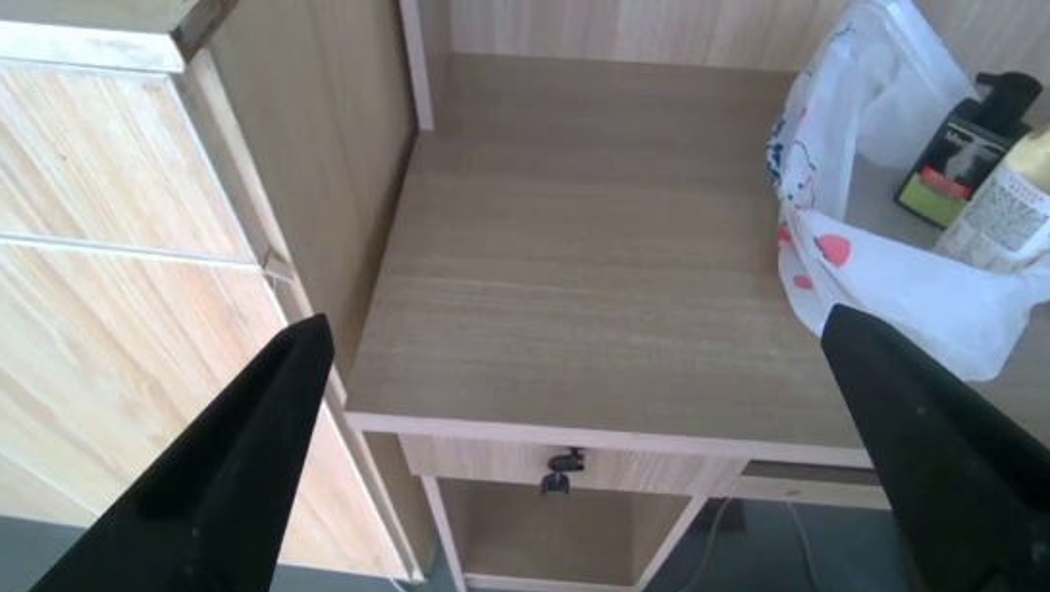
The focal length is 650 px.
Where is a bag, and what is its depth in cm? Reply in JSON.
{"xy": [883, 83], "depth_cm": 58.3}
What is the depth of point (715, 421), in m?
0.457
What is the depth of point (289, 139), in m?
0.390
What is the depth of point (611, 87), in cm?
68.5
